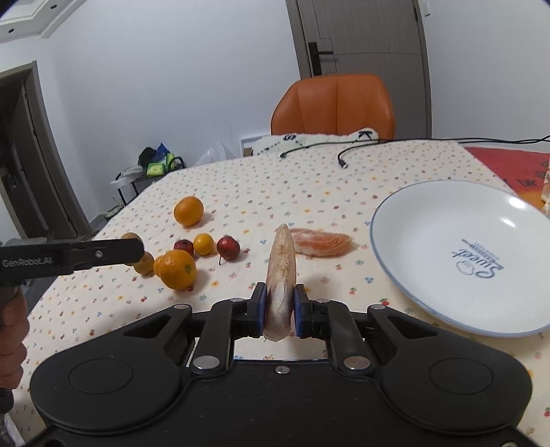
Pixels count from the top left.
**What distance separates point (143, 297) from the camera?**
about 0.238 meters

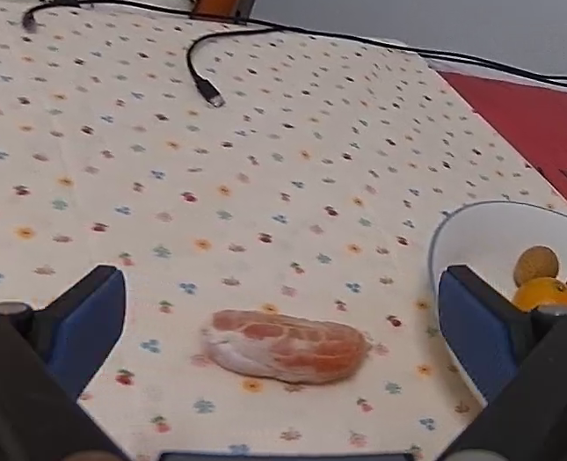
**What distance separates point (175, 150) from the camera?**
about 0.388 meters

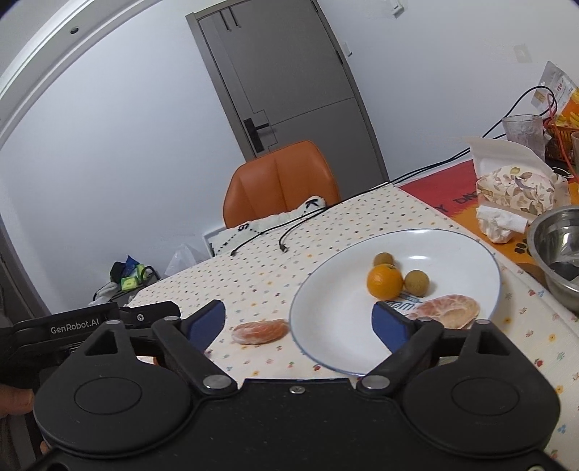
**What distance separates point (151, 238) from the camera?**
about 1.840 meters

